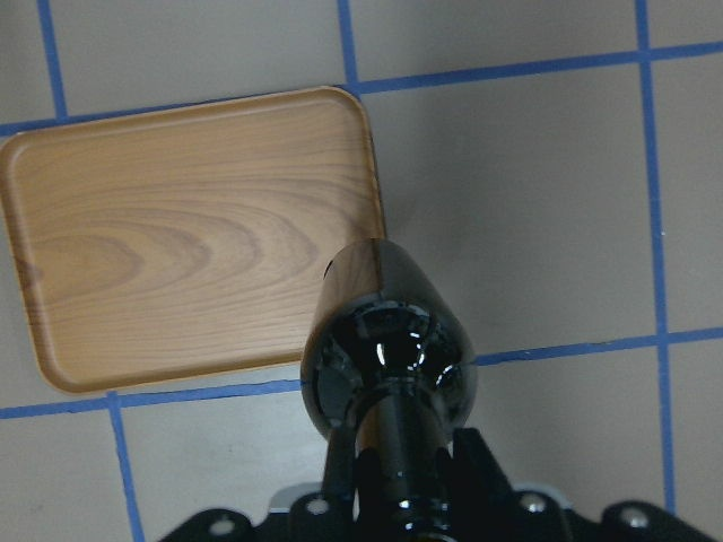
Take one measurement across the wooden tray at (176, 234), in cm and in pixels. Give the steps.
Actual size: about 31.1 cm
Opposite edges: (17, 268), (381, 213)
Size in the image = sqrt((381 - 17)^2 + (268 - 213)^2) = 368 px
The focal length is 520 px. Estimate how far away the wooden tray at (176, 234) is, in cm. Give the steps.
Distance from the camera = focal length * actual size / size in the image = 520 * 31.1 / 368 = 43.9 cm
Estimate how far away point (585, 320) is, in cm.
45.6
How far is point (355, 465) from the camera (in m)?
0.143
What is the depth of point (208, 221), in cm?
43.9
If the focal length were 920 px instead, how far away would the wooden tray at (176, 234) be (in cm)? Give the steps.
Distance from the camera = focal length * actual size / size in the image = 920 * 31.1 / 368 = 77.8 cm
